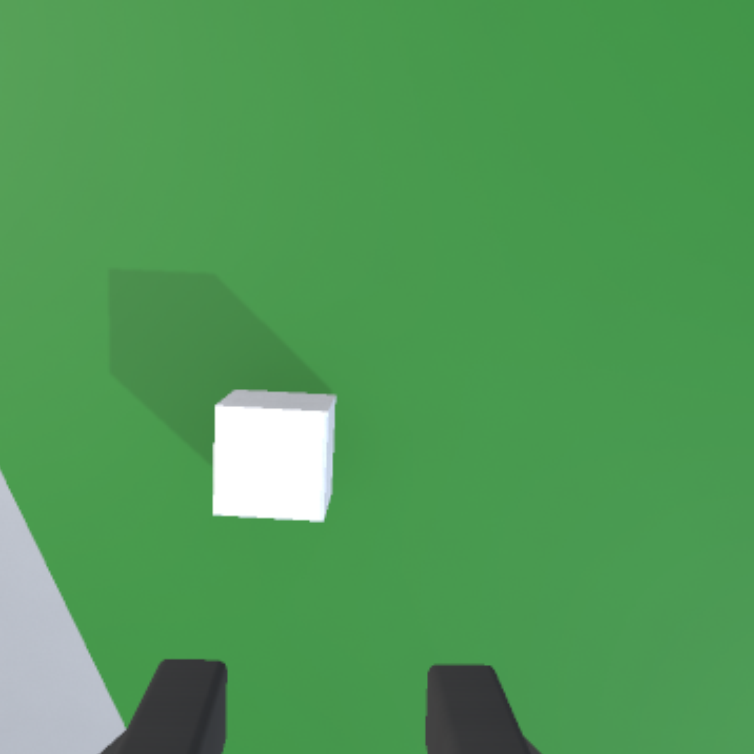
Q1. Given the gripper's current pointing direction, how far ahead of the fingertips is the block?
A1. 8.8 cm.

Q2. Say the depth of pixel 618,76.
A2. 20.3 cm.

Q3. I need to center on the block. Shift left or right?
A3. Left.

